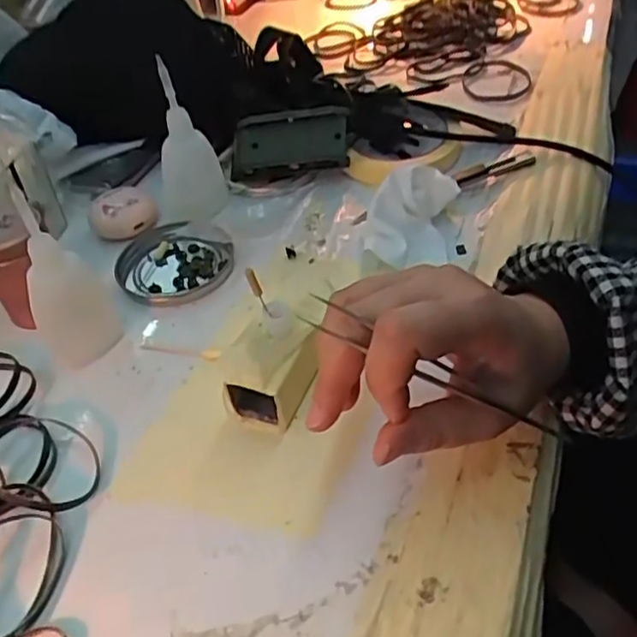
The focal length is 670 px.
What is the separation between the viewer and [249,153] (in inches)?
20.26

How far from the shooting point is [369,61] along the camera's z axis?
66.4 cm

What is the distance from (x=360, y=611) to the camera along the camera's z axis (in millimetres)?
277

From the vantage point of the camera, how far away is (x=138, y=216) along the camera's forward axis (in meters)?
0.48

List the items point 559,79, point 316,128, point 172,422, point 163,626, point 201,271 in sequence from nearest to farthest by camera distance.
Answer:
1. point 163,626
2. point 172,422
3. point 201,271
4. point 316,128
5. point 559,79

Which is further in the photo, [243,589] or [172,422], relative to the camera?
[172,422]

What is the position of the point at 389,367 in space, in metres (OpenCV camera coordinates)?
(0.026, 0.018, 0.249)

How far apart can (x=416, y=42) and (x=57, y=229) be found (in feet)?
1.26

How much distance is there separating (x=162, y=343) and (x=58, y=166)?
22.1 centimetres

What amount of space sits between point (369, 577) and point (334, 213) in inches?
10.20

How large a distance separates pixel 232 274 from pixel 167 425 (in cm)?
12.0

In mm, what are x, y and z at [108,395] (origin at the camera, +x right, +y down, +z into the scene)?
(-119, 44, 379)

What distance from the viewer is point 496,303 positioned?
268mm

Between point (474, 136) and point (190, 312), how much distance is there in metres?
0.26

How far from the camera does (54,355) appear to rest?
391mm

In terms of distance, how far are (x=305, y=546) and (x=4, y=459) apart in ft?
0.55

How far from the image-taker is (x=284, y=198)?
49.4 centimetres

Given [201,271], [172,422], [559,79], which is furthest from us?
[559,79]

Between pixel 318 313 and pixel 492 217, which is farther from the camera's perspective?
pixel 492 217

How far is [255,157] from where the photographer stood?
51.3cm

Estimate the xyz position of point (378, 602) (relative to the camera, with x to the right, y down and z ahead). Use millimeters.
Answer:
(25, 119, 279)

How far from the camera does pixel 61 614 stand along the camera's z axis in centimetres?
29.0

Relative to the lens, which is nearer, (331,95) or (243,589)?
(243,589)
